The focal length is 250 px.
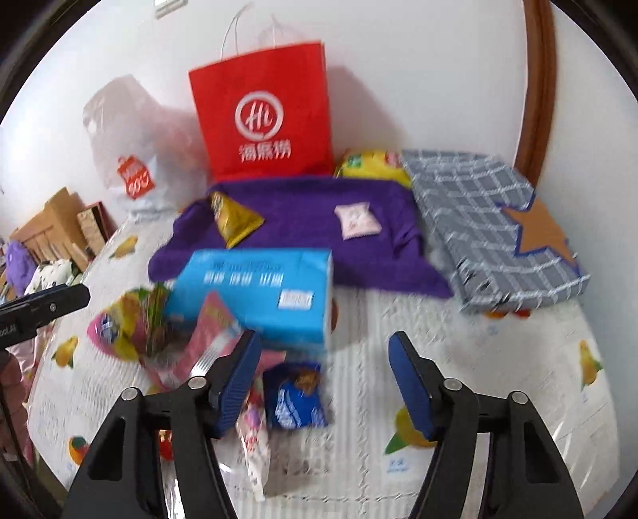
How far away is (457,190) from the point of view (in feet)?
1.17

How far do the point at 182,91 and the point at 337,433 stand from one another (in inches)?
25.64

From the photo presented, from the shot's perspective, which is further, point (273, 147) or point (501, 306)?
point (273, 147)

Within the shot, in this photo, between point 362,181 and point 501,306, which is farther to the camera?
point 362,181

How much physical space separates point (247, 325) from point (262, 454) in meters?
0.10

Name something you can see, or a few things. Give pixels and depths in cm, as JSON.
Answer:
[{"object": "checked cloth", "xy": [491, 224], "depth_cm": 30.3}, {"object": "yellow snack packet", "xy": [233, 220], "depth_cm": 32.8}, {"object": "small pale pink packet", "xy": [357, 222], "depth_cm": 32.8}, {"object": "purple towel", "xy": [303, 228], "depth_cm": 34.7}, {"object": "yellow chip bag", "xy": [373, 162], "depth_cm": 41.0}, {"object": "blue tissue box", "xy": [259, 296], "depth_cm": 19.6}]

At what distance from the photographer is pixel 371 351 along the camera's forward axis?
0.708 feet

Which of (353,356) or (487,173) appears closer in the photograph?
(353,356)

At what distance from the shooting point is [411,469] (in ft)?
0.44

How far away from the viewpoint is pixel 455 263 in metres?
0.24

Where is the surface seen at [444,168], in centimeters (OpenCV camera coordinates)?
(22.0, -18.6, 37.9)

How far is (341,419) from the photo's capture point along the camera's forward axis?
0.571 feet

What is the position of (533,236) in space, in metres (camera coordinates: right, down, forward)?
(0.321, -0.053, 0.272)

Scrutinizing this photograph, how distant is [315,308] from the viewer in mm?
186

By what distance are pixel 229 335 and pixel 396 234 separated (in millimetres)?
232

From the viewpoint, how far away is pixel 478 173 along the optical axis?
36.2 centimetres

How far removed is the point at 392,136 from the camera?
0.44m

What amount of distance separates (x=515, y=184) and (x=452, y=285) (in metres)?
0.28
